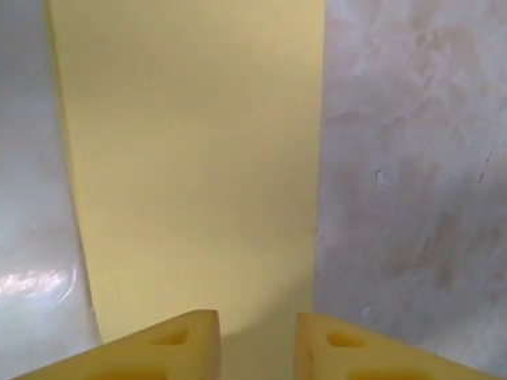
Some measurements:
what in-plane offset gets the end effector aligned with the yellow paper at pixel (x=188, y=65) in the wrist cam view
Reply in plain English.
2.1 centimeters to the left and 2.3 centimeters up, then it's aligned.
Report the distance the yellow paper lies ahead of the fingertips along the gripper's heading. Reply in plain English.
Approximately 8.7 centimeters.
